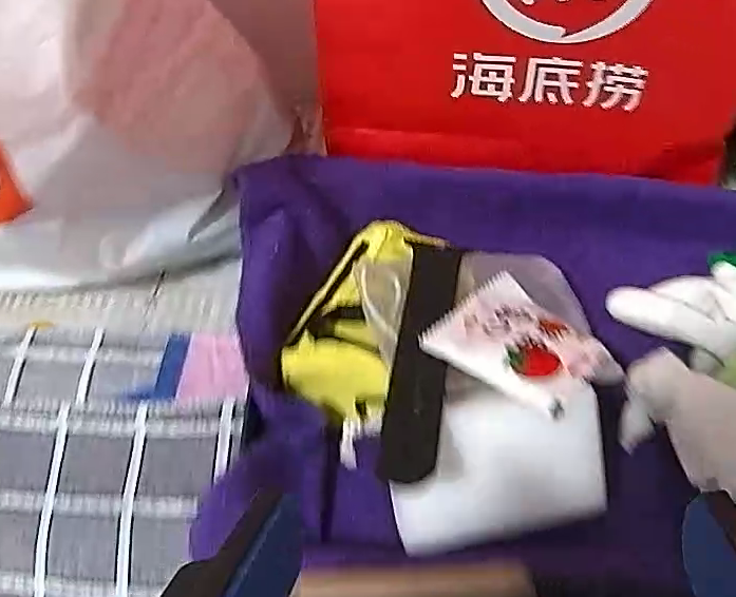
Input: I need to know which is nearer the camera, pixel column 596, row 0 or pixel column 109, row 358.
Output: Pixel column 596, row 0
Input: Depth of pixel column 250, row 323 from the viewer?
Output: 0.276 meters
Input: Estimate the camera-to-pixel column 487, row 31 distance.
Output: 0.280 meters
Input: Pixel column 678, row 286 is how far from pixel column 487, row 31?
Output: 0.152 meters
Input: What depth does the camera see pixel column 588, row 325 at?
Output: 0.309 meters
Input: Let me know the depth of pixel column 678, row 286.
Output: 0.285 meters
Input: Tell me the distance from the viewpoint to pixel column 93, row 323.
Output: 0.321 meters
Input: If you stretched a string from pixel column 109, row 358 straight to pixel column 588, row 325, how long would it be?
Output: 0.240 meters
